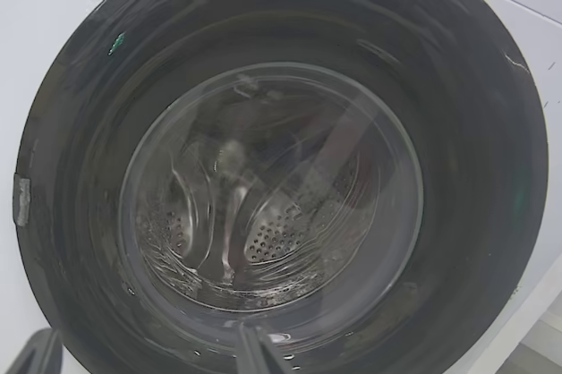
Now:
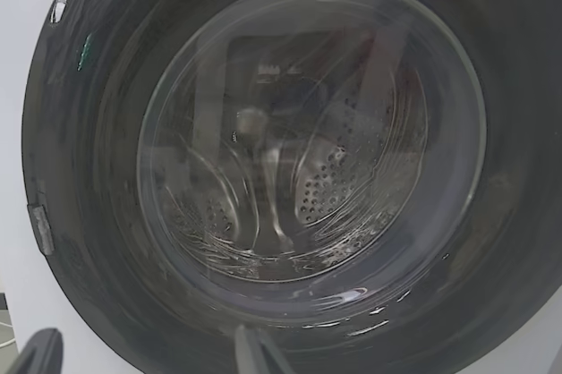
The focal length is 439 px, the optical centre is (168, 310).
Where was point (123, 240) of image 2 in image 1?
[91, 230]
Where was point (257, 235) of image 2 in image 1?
[205, 259]
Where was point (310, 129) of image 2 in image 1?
[277, 182]
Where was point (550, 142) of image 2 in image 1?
[461, 260]
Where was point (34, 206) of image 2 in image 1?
[21, 176]
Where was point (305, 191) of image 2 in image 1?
[258, 232]
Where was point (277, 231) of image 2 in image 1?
[224, 260]
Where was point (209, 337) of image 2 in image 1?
[143, 339]
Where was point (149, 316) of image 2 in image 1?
[94, 305]
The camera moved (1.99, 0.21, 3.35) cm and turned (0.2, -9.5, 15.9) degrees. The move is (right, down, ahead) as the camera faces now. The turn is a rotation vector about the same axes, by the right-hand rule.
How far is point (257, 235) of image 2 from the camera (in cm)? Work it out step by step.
Match in image 1: (205, 259)
Lens distortion: small
Corrected for the turn = (205, 259) rotated by (-0.2, 9.5, -15.9) degrees = (263, 241)
Shift in x = 263 - 257 = 6 px, too small to triangulate
Depth ~ 46.8 cm
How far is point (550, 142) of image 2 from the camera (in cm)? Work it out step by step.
Match in image 1: (461, 260)
Lens distortion: too large to triangulate
Depth ~ 33.2 cm
